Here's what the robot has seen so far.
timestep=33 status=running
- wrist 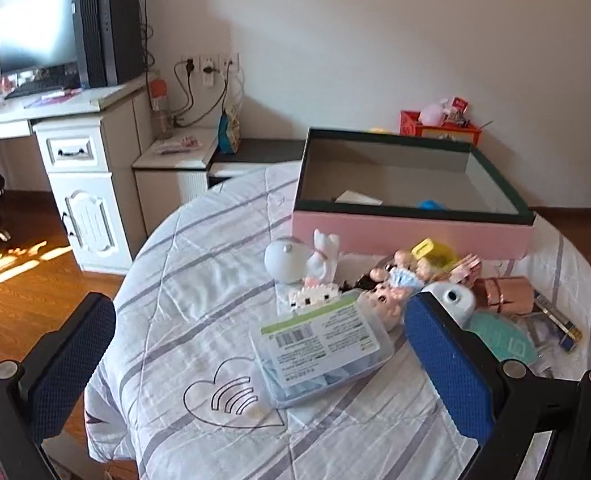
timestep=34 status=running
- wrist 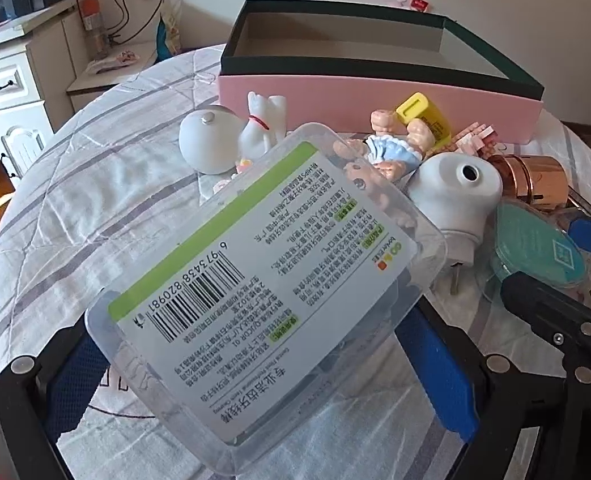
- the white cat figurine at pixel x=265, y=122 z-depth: 191 mm
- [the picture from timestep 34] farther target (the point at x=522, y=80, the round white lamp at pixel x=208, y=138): the point at x=522, y=80
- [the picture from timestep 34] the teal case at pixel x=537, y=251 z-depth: 151 mm
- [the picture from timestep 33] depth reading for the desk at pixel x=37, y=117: 906 mm
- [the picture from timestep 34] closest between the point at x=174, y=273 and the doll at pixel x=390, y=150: the point at x=174, y=273
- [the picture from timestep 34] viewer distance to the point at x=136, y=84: 306 mm
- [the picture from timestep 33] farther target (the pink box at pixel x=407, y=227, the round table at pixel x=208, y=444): the pink box
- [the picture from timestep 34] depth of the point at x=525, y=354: 141 mm
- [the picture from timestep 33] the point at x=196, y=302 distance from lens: 299 mm
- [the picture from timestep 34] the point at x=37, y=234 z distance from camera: 170 mm
